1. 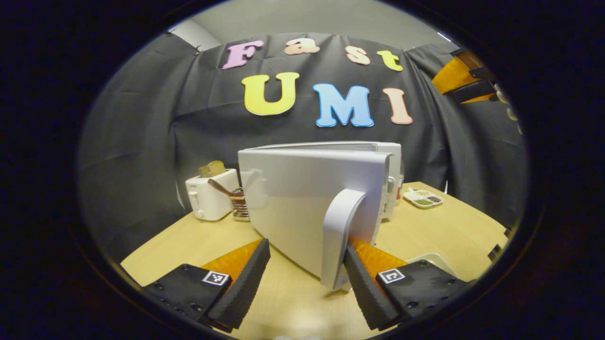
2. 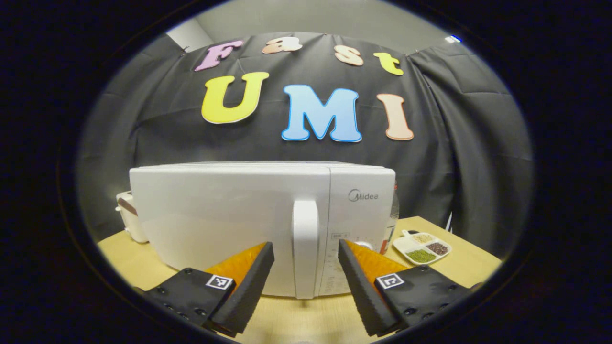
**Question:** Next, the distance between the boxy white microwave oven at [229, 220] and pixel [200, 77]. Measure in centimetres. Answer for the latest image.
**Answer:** 98.0 centimetres

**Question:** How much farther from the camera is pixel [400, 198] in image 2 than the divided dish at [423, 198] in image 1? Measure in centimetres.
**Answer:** 11.6 centimetres

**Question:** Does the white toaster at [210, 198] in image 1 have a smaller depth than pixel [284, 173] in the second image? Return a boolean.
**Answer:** false

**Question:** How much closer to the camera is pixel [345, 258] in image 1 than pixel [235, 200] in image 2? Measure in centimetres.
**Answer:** 2.9 centimetres

